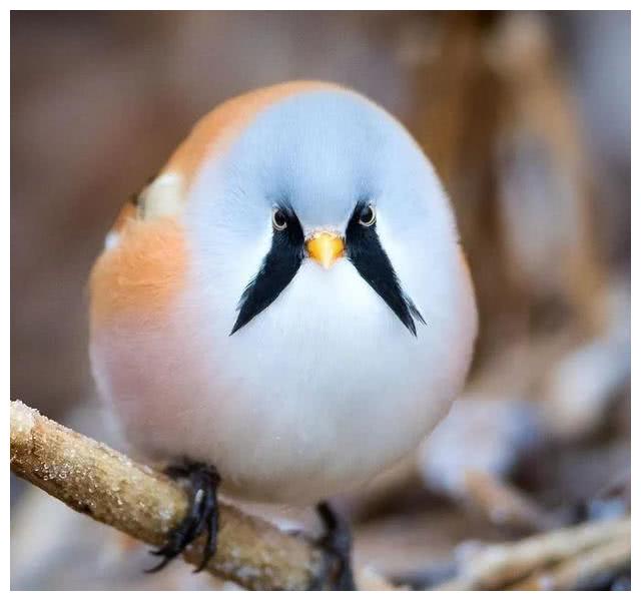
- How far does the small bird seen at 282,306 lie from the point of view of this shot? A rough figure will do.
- 23 cm.
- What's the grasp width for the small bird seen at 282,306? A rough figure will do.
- 6 cm.
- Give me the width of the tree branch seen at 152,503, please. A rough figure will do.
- 1 cm.
